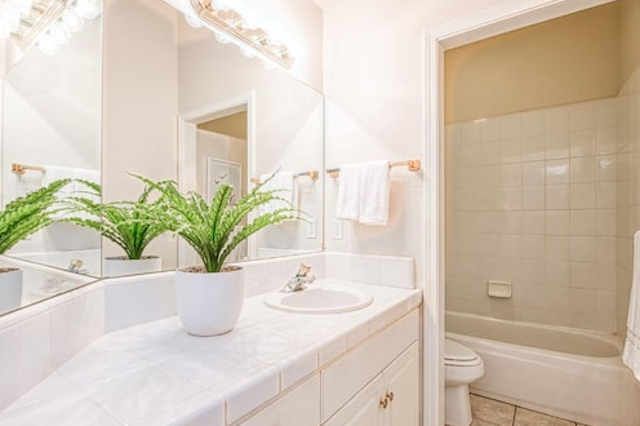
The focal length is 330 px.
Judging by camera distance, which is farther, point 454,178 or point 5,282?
point 454,178

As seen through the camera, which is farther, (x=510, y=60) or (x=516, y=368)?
(x=510, y=60)

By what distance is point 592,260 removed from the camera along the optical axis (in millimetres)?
2451

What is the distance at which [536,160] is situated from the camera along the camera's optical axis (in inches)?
104

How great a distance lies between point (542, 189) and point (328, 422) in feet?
8.19

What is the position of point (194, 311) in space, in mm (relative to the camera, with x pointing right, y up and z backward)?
(-337, -263, -858)

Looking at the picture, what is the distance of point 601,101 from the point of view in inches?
96.2

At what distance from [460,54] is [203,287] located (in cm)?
281

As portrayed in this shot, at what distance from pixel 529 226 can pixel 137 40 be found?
279 centimetres

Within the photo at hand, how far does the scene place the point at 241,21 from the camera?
1444 mm

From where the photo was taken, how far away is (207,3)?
1.27 metres

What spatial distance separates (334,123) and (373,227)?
623 millimetres

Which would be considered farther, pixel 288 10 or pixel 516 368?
pixel 516 368

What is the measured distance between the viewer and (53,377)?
0.62 m

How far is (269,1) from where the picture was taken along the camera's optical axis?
63.3 inches

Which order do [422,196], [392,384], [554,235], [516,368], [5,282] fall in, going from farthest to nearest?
[554,235] → [516,368] → [422,196] → [392,384] → [5,282]

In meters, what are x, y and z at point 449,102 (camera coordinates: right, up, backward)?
(1.10, 0.94, -2.98)

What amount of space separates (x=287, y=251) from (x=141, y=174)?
2.69ft

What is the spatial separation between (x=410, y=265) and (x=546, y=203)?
5.39 feet

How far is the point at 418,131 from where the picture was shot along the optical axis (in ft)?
5.23

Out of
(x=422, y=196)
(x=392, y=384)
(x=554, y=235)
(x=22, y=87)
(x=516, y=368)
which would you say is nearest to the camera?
(x=22, y=87)

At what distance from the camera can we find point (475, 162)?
287cm

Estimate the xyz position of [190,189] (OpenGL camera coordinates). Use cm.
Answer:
(-48, 9, -121)
